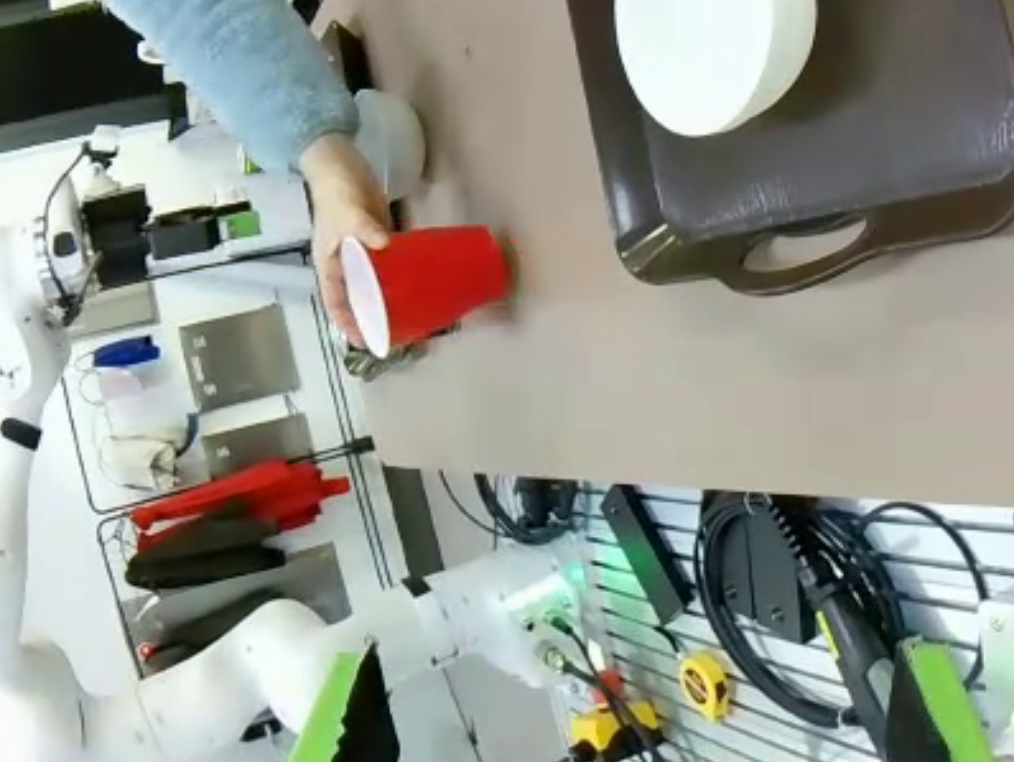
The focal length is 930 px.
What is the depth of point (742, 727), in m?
0.888
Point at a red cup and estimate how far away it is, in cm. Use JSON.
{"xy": [414, 286], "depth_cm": 65.6}
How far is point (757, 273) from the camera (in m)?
0.423
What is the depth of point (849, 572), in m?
0.674
